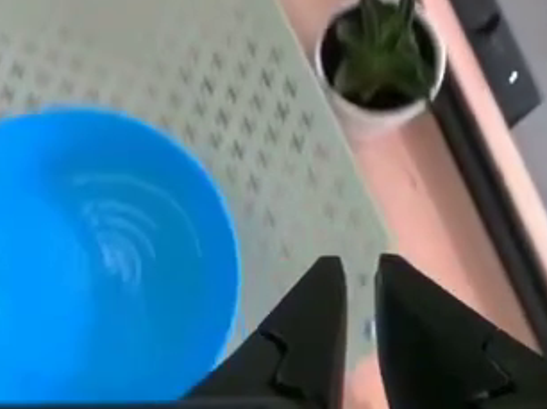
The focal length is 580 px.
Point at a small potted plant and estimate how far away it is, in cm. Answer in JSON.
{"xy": [379, 50], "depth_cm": 32.1}
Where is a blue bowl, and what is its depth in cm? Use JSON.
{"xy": [61, 274], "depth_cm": 24.0}
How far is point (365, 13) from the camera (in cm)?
31.7
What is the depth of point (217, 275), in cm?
22.0
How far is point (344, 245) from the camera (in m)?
0.252
